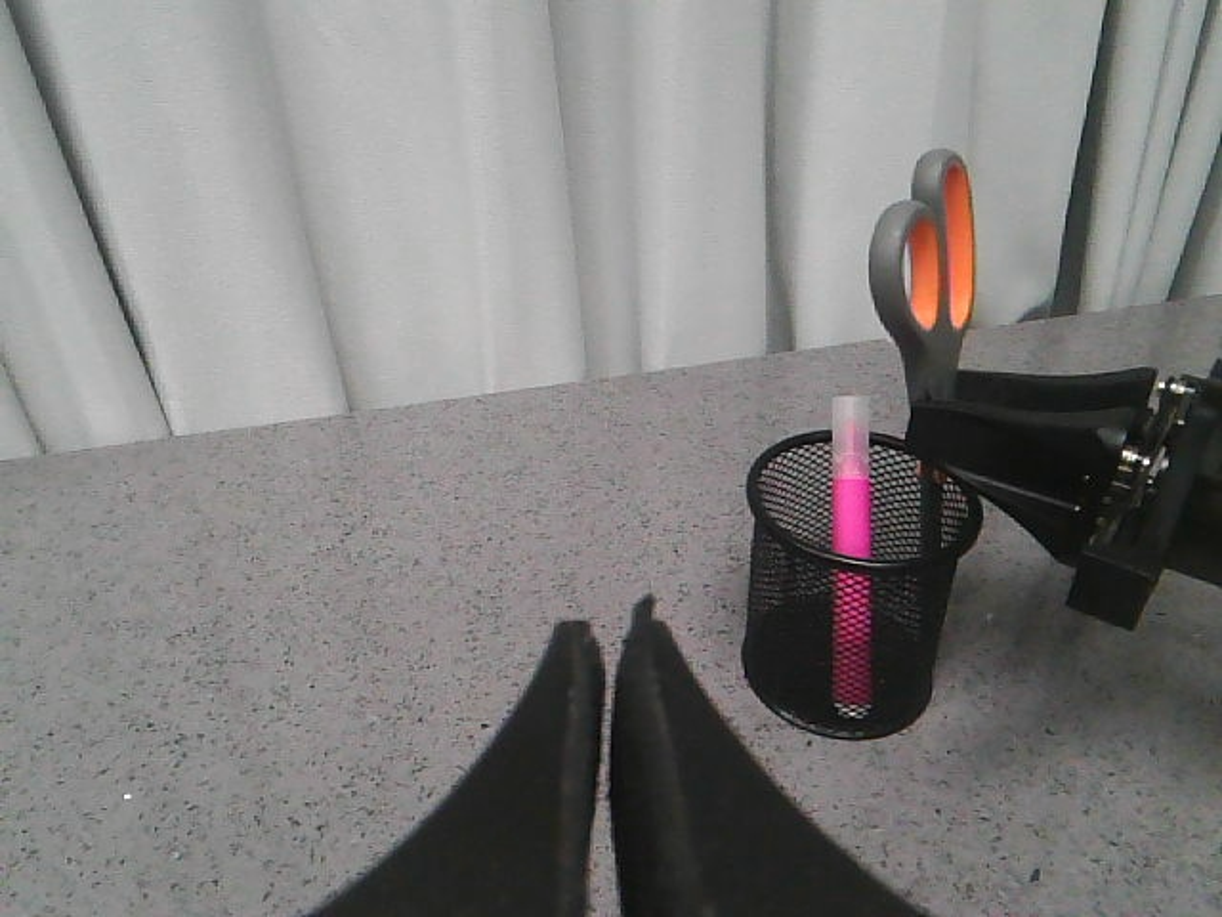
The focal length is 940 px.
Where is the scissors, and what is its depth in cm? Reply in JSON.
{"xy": [927, 295], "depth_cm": 32.1}
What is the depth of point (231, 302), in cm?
54.6
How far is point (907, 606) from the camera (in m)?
0.35
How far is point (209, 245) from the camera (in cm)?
52.5
